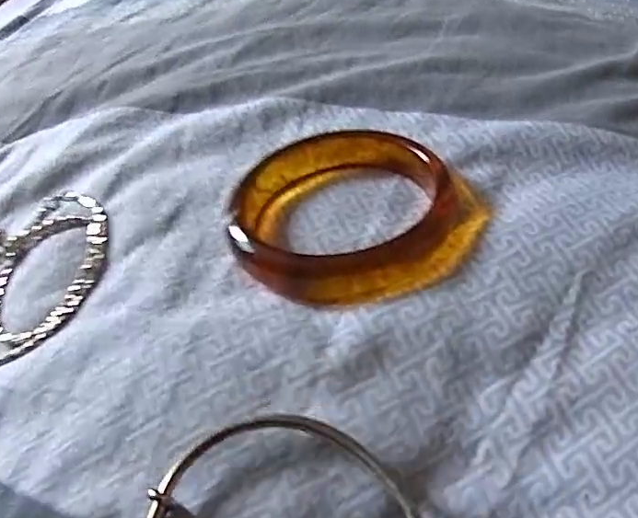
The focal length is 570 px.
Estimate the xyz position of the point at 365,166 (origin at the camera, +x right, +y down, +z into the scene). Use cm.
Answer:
(1.6, -3.4, 20.3)

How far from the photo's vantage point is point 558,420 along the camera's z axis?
12.1cm

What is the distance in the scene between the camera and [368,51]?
10.61 inches

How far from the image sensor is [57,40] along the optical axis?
0.449m

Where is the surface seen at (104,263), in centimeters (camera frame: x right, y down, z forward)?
(-7.8, -0.2, 19.7)

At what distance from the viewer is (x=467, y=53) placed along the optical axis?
256 millimetres

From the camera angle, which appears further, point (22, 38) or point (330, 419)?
point (22, 38)

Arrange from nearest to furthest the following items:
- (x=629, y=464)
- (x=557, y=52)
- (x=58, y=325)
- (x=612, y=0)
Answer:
1. (x=629, y=464)
2. (x=58, y=325)
3. (x=557, y=52)
4. (x=612, y=0)

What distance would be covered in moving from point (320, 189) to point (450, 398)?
9.4 cm

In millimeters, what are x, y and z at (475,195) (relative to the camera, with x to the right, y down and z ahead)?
(50, -22, 181)

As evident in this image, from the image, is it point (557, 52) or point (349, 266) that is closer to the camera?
point (349, 266)

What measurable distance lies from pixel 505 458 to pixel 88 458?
0.110m

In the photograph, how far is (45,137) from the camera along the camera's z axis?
29.4 centimetres

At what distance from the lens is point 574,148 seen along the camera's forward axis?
0.626ft

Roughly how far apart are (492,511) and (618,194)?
0.117 m

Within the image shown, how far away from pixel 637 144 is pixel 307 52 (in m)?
0.167

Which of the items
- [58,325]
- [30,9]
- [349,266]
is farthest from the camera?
[30,9]

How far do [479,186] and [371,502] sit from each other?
0.367 ft

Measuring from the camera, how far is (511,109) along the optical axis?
0.214 metres

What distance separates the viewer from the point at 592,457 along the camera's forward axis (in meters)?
0.113

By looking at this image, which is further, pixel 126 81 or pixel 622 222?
pixel 126 81

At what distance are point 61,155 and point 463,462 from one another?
0.244 meters

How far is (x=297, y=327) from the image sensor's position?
15.6 cm
